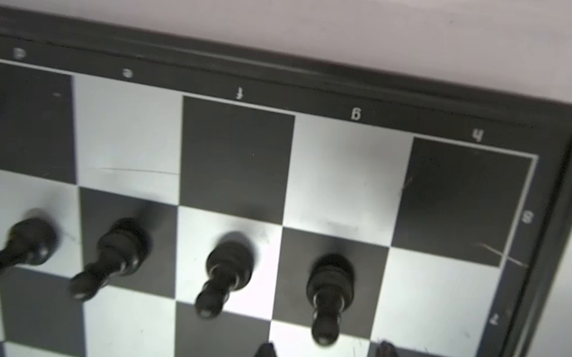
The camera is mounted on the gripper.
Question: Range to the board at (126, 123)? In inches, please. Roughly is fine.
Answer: About 5 in.

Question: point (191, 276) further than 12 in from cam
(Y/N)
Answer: N

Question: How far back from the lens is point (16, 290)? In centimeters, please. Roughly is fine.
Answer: The depth is 16 cm.

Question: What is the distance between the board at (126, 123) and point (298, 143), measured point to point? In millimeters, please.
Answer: Around 56 mm.

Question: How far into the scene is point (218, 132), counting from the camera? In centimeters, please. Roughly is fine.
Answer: 12 cm or so.

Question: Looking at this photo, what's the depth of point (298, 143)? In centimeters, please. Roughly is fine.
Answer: Around 12 cm.

